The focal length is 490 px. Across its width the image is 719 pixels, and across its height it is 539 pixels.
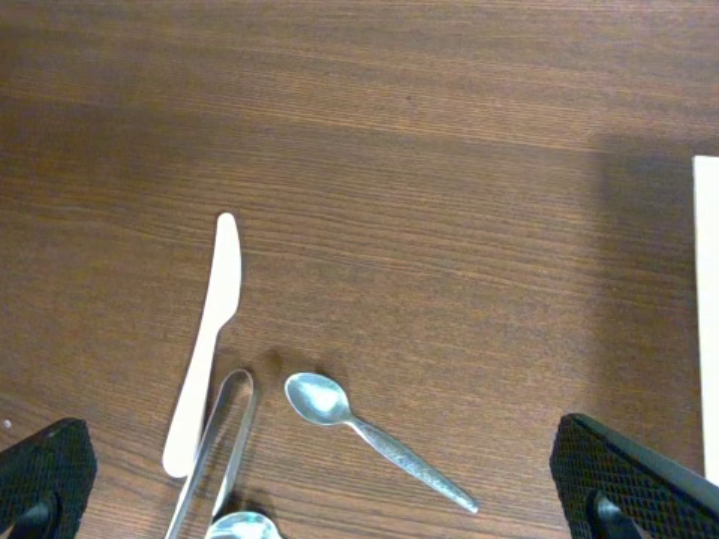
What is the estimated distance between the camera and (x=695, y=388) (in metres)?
0.300

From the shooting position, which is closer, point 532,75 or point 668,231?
point 668,231

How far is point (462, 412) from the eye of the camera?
0.304 metres

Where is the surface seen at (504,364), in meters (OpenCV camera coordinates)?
(0.090, 0.059, 0.310)

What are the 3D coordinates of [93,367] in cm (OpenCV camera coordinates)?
(-18.5, 6.8, 32.5)

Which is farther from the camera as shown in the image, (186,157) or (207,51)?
(207,51)

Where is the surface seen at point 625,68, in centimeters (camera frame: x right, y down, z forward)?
(19.3, -14.7, 36.6)

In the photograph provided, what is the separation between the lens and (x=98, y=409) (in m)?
0.316

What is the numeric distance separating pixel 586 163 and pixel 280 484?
295 mm

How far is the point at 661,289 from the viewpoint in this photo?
31.8cm

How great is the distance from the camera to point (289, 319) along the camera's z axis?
1.071 feet

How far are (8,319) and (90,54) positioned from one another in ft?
0.769

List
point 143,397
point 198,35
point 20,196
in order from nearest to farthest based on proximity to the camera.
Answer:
point 143,397
point 20,196
point 198,35

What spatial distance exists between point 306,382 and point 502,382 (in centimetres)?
12.2

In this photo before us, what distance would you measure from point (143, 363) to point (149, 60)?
0.832ft

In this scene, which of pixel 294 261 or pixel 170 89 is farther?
pixel 170 89

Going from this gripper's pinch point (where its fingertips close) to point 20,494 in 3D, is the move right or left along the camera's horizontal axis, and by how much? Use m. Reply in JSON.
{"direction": "left", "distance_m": 0.045}

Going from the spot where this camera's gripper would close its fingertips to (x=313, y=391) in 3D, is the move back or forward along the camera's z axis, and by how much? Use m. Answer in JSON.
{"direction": "forward", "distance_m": 0.211}

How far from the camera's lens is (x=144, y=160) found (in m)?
0.370

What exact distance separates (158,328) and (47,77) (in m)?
0.255

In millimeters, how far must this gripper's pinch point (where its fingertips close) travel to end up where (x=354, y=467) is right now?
221

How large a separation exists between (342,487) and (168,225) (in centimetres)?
21.9

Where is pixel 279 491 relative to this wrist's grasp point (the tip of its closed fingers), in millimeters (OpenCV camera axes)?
(-42, 103, 201)

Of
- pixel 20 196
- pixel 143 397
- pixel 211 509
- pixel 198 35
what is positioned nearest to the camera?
pixel 211 509

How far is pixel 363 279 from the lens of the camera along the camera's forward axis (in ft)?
1.088

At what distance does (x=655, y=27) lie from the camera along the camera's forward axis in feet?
1.226

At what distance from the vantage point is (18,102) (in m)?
0.395
